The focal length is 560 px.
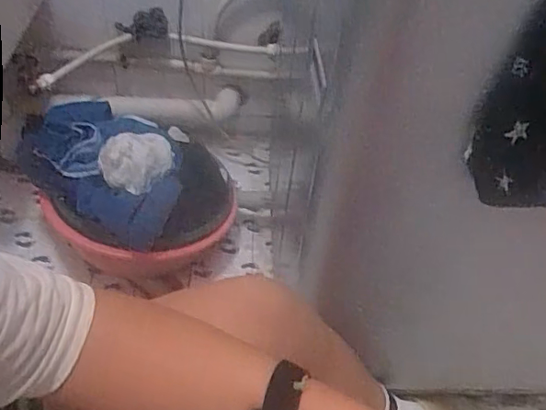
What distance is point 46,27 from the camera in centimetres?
119.2

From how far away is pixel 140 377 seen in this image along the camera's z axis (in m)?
0.358

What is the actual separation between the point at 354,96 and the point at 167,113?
1.390ft

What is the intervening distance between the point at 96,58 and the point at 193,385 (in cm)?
104.2

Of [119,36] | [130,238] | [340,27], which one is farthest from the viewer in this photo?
[119,36]

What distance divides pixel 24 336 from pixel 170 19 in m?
0.981

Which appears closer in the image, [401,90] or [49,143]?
[49,143]

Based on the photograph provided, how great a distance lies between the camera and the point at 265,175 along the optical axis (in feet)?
4.216

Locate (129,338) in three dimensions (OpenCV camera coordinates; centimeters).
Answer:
(-9.4, 8.7, 36.3)

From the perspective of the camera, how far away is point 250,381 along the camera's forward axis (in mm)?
349

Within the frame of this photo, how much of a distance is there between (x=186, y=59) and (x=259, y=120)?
0.224 metres

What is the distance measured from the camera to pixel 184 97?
4.097 feet

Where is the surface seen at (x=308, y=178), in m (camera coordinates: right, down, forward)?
(0.083, -0.061, 1.305)

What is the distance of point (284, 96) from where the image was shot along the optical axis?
127.1cm

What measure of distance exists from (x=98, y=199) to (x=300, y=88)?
1.712ft

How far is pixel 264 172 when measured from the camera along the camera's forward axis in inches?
50.54

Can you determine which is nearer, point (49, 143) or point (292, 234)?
point (49, 143)

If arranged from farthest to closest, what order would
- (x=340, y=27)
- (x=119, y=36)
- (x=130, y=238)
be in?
(x=119, y=36) → (x=340, y=27) → (x=130, y=238)

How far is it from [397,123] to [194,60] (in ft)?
1.534

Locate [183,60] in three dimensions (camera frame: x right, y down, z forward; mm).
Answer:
(-197, -318, 1223)

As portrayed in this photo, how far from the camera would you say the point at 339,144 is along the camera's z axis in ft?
4.122

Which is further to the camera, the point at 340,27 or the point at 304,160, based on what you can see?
the point at 304,160

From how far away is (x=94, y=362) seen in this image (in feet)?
1.184
